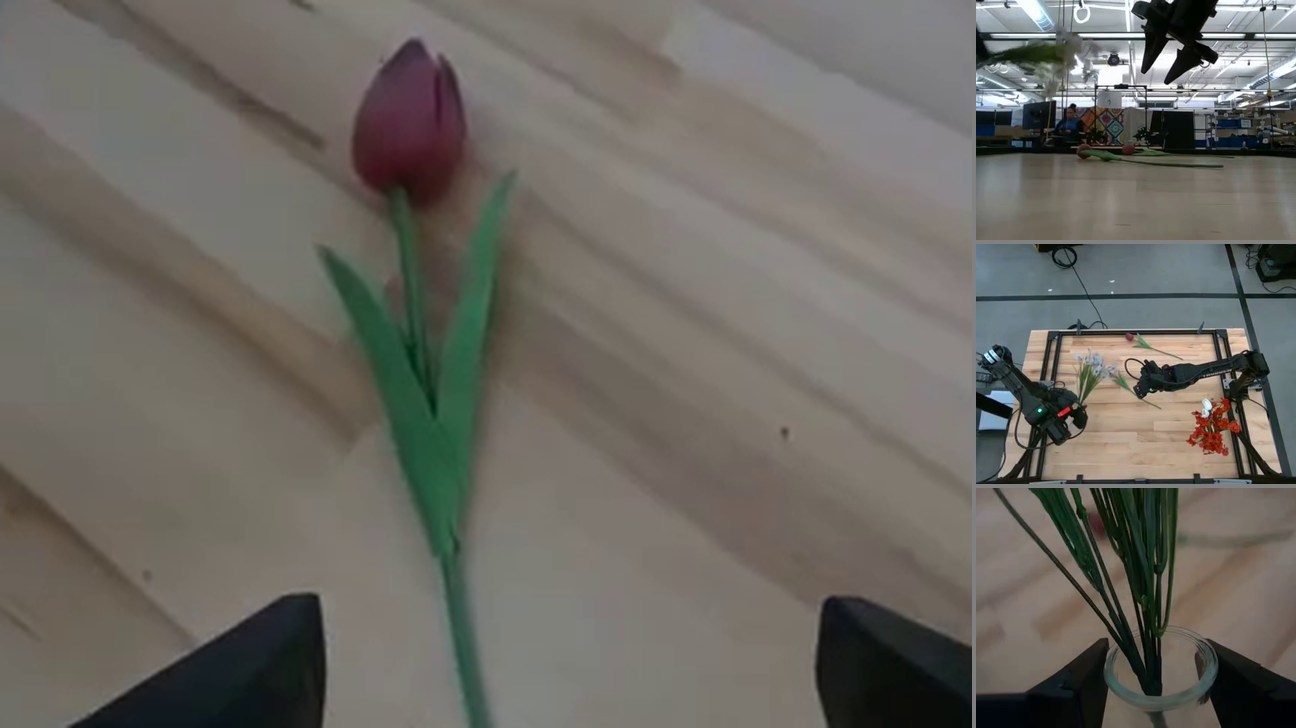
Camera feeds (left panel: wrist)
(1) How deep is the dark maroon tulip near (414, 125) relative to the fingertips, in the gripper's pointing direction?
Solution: Approx. 21.9 cm.
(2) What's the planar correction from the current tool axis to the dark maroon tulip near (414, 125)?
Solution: 3.3 cm left; 4.8 cm up.
